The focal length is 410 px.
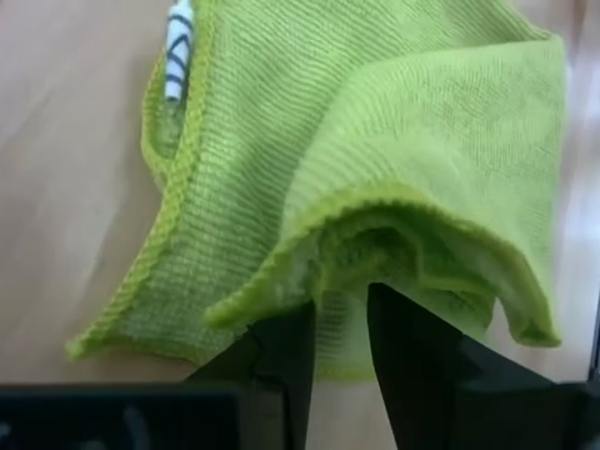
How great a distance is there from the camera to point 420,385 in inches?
2.66

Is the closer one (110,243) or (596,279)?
(110,243)

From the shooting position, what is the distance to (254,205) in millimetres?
92

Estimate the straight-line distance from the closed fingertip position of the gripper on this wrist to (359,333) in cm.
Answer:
1.3

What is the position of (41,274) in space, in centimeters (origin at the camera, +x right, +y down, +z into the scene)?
(-4.7, 0.9, 7.4)

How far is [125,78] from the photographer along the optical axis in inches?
3.33

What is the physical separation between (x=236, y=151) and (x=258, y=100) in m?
0.01

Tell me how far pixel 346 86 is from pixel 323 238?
0.149 feet

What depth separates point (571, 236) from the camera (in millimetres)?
237

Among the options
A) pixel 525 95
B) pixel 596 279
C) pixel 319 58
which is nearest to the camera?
pixel 319 58

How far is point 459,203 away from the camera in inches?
3.48

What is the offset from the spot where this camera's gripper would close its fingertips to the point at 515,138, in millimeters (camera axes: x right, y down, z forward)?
(57, -48, 18)

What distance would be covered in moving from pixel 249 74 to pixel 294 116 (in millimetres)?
15

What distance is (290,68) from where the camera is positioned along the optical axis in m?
0.10

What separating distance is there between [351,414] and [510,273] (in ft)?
0.20

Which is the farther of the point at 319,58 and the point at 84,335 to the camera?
the point at 319,58

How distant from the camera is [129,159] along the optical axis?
84 mm

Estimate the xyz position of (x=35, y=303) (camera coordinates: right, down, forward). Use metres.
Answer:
(-0.048, 0.014, 0.073)

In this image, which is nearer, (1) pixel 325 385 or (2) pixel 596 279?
(1) pixel 325 385

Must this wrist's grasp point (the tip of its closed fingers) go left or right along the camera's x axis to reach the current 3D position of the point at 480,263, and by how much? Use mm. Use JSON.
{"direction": "right", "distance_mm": 33}

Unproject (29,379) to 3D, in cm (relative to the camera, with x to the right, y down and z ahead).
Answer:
(-4.8, 2.8, 7.2)

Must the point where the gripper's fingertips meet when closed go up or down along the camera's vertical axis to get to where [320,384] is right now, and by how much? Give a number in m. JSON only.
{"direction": "down", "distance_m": 0.025}

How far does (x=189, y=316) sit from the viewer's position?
0.274 ft

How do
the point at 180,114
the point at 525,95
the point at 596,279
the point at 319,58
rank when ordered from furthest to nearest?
the point at 596,279 → the point at 525,95 → the point at 319,58 → the point at 180,114

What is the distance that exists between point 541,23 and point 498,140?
6.16 inches

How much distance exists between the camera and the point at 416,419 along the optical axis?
70 mm

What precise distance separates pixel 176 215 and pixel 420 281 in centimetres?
6.4
